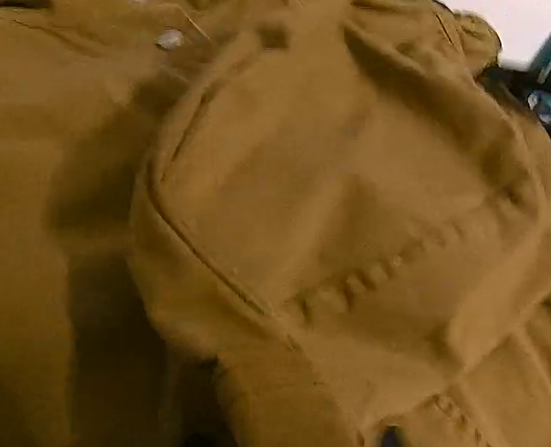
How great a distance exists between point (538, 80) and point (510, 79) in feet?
0.07

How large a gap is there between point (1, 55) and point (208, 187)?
15.2cm

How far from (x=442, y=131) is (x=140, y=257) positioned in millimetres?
152

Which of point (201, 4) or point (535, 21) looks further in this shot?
point (535, 21)

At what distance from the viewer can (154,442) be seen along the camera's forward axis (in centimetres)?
11.4

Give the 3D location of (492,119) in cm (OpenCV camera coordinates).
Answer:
(10.2, -5.4, 19.7)

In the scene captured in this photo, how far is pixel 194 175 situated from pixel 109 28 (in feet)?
0.47

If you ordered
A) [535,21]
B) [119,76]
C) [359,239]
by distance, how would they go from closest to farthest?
[359,239] < [119,76] < [535,21]

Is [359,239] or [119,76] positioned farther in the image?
[119,76]

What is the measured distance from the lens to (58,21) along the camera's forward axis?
0.722ft

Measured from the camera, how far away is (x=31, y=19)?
21.8 cm

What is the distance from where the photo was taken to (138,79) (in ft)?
0.67

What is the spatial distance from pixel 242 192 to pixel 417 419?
0.350ft

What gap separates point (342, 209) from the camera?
165 mm

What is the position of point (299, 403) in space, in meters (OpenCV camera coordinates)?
(0.005, 0.037, 0.090)

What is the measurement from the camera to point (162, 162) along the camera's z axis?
0.430 feet

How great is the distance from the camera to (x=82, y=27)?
220 mm

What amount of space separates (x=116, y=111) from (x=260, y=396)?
0.14m

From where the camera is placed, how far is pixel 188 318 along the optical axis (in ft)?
0.34

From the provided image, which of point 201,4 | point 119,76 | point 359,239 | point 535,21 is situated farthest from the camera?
point 535,21

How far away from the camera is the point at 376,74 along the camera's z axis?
208 millimetres

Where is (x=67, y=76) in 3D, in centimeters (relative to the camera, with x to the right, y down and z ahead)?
(-9.7, -7.4, 19.4)
